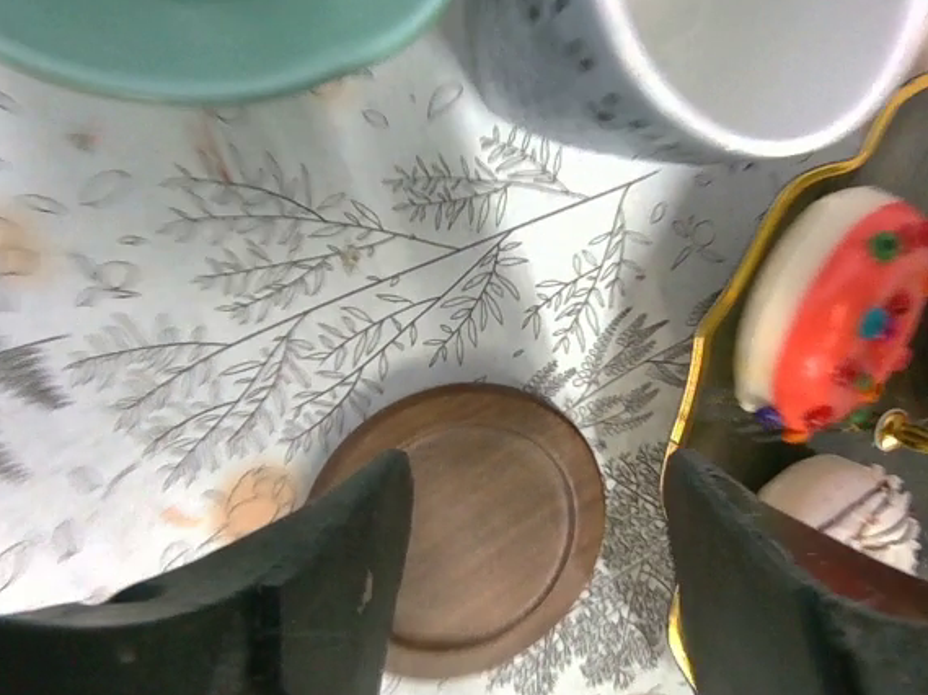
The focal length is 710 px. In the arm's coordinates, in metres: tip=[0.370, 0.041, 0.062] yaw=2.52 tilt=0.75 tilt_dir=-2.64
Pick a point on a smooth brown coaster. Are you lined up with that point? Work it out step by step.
Smooth brown coaster: at (506, 475)
Going straight down, the gripper lands at: (472, 411)
Error right in the picture ~ 0.010 m
Error up in the picture ~ -0.020 m
Picture right, in the arm's axes = (cos(yaw), sin(yaw)) = (cos(2.52), sin(2.52)) = (-0.813, 0.582)
Picture up, in the arm's axes = (-sin(yaw), cos(yaw)) = (-0.582, -0.813)
Move = error right * picture right + error up * picture up = 0.010 * (-0.813, 0.582) + (-0.020) * (-0.582, -0.813) = (0.004, 0.022) m
Target = tip + move = (0.370, 0.041) + (0.004, 0.022) = (0.374, 0.063) m
Length of the move = sqrt(0.004**2 + 0.022**2) = 0.022 m
Lined up (within 0.02 m)? 0.022 >= 0.02, so no
